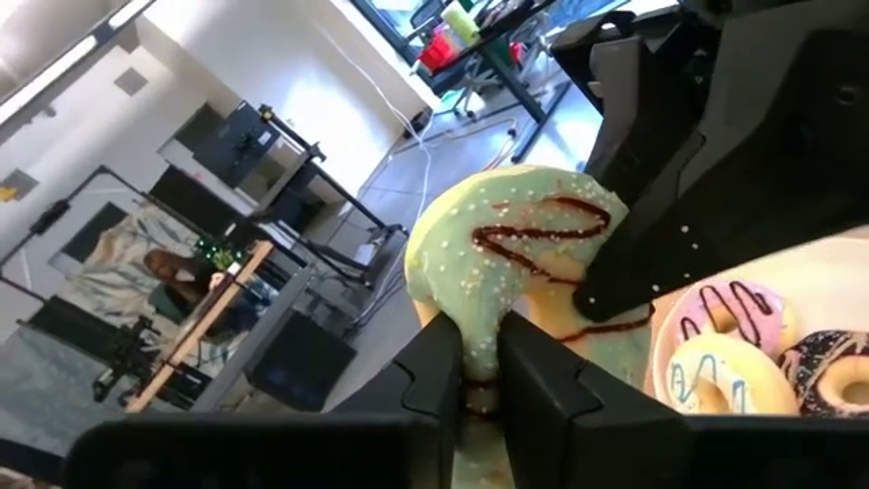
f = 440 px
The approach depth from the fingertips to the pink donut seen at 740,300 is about 21 centimeters.
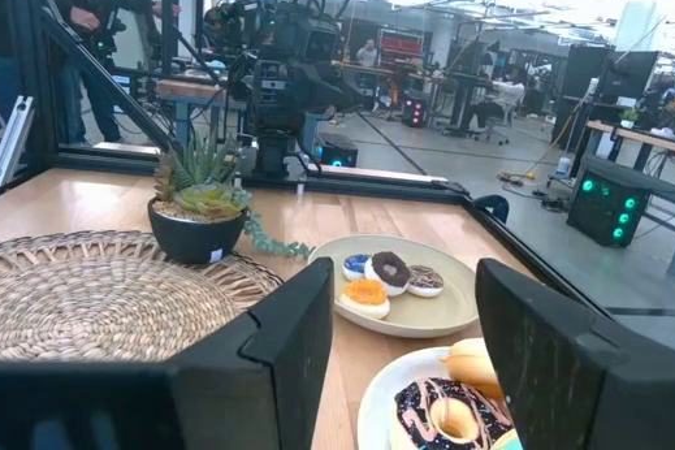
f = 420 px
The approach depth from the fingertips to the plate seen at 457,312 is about 28 centimeters.
